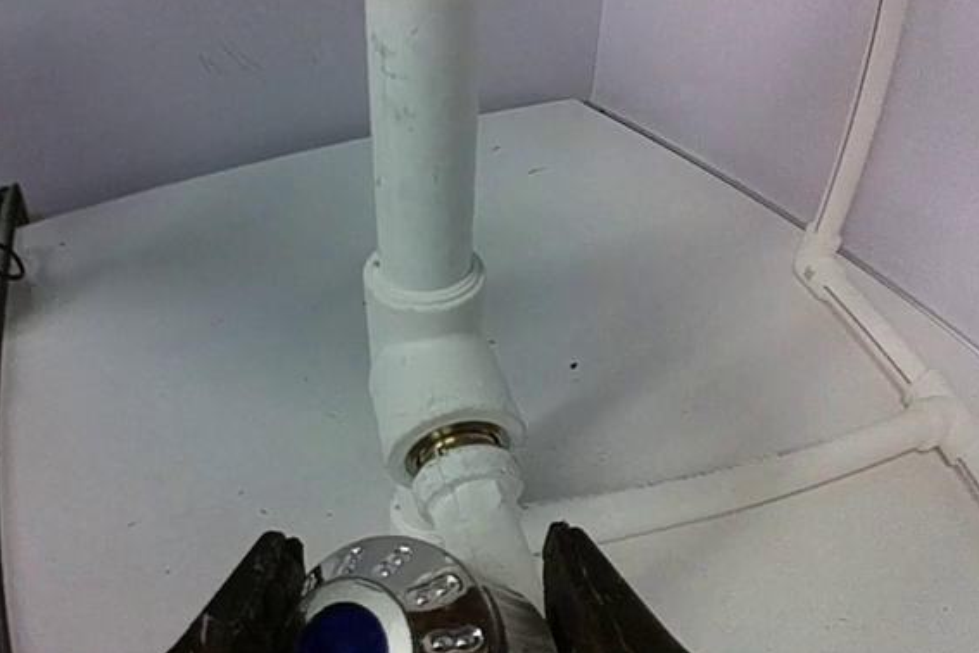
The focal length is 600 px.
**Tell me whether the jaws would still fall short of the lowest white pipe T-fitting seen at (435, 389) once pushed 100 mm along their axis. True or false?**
False

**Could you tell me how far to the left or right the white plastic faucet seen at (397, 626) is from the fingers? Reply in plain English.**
That's 5 mm left.

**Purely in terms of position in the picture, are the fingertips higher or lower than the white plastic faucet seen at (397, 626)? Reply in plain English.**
In the picture, the fingertips appear higher than the white plastic faucet seen at (397, 626).

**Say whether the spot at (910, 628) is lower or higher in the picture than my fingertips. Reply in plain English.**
The spot at (910, 628) is lower in the picture.

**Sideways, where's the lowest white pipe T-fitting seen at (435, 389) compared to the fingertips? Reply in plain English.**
That's 2 mm right.

